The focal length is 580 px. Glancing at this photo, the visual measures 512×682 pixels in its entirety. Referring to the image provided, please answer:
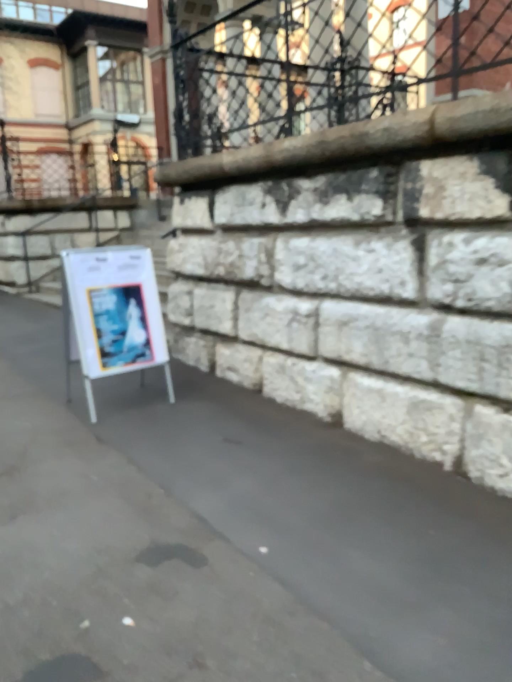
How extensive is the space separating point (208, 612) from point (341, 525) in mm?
791

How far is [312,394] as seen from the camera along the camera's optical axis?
3957 millimetres

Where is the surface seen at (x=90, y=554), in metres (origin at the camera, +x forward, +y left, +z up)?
(2.45, 0.70, -0.94)

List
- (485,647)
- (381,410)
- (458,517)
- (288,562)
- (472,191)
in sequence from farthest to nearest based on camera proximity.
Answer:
(381,410)
(472,191)
(458,517)
(288,562)
(485,647)

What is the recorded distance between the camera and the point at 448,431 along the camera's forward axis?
312cm

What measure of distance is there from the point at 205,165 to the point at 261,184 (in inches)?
23.5

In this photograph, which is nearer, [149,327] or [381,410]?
[381,410]

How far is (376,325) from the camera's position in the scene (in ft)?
11.4

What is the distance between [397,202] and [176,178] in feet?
7.58

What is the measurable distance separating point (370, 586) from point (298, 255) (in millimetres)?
2352

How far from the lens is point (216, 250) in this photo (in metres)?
4.88

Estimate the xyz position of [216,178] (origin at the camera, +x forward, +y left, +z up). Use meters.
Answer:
(4.68, 0.32, 1.26)

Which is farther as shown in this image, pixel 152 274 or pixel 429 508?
pixel 152 274

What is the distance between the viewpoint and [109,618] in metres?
2.08

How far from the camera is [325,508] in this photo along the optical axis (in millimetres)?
2770

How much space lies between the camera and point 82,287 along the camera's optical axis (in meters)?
4.02

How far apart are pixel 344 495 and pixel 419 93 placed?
2184 millimetres

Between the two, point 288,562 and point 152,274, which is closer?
point 288,562

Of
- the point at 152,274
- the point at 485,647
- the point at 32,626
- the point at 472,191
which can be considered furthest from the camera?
the point at 152,274

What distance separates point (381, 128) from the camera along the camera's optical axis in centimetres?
316

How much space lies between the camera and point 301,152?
370 centimetres

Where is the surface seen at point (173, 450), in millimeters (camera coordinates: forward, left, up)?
(3488, 493, -707)

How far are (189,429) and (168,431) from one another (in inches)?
5.6
